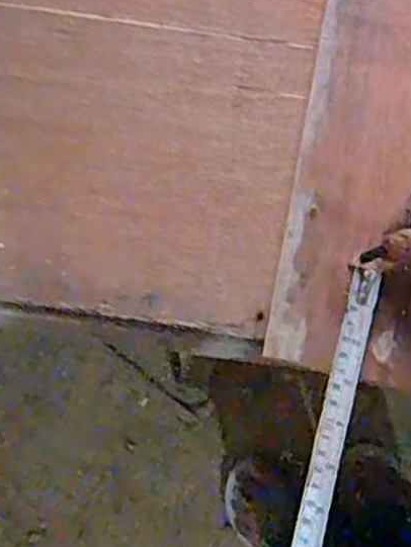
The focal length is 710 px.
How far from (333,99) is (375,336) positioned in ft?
0.56

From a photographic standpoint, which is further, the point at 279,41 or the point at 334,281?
the point at 279,41

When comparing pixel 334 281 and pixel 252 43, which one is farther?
pixel 252 43

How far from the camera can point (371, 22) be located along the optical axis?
20.77 inches

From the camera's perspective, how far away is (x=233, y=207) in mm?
501

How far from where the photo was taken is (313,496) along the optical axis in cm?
45.3

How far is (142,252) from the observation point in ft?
1.61

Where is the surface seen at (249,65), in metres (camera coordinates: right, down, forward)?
(0.034, -0.161, 0.530)

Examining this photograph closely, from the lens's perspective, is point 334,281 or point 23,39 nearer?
point 334,281

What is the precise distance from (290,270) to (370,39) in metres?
0.19

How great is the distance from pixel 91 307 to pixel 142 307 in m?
0.03

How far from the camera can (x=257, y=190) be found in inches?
19.84

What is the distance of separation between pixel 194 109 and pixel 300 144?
83mm

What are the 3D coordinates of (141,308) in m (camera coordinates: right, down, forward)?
(-0.043, 0.022, 0.478)

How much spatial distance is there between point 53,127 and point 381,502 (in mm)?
329

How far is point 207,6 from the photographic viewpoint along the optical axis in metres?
0.54

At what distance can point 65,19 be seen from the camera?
53.6cm

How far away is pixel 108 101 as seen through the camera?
51.6 cm

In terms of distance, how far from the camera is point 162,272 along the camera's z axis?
1.598 ft

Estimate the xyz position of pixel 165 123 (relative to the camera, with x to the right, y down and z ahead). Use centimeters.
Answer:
(-3.0, -11.2, 51.6)

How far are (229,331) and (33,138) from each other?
199 millimetres
